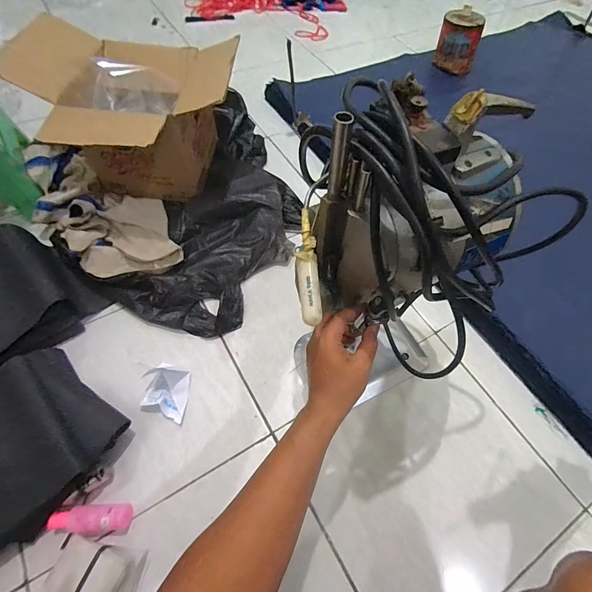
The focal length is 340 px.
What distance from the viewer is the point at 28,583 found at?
521 mm

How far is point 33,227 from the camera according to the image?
2.993ft

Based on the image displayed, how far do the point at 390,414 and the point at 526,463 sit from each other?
0.26m

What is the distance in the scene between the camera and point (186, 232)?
860mm

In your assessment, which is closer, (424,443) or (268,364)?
(424,443)

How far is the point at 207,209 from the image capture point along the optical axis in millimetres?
873

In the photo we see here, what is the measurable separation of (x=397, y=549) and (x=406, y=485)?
0.10m

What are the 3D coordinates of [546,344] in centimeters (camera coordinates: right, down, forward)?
(56.7, 11.1, 71.1)

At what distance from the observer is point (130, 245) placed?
0.82 m

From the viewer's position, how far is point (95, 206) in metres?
0.87

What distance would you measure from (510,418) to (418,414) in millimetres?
188

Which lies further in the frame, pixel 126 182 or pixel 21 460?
pixel 126 182

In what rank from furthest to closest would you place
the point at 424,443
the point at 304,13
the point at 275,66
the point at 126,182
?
1. the point at 304,13
2. the point at 275,66
3. the point at 126,182
4. the point at 424,443

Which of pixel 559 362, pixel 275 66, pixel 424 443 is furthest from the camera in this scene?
pixel 275 66

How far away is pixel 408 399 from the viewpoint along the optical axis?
0.65 m

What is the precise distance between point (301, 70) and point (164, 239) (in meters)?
0.92

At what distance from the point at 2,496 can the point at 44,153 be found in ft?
2.71

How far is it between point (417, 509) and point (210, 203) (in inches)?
31.10

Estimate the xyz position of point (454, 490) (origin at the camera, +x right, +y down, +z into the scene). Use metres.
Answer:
(0.280, 0.343, 0.556)

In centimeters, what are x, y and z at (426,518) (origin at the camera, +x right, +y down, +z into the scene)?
(22.4, 37.9, 54.2)

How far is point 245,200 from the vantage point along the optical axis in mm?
870

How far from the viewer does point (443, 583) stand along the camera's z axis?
49.4cm
